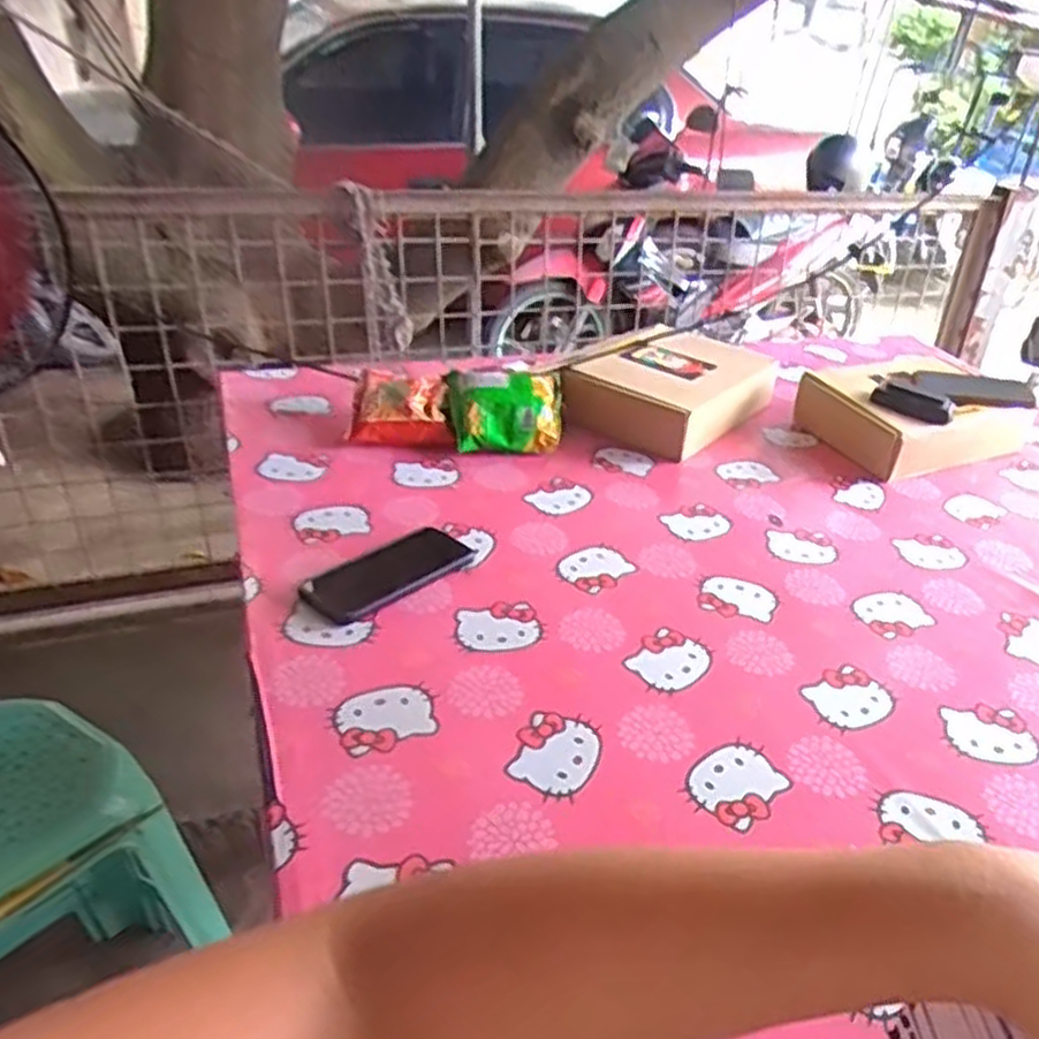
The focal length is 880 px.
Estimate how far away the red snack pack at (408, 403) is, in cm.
112.8
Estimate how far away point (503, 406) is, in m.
1.113
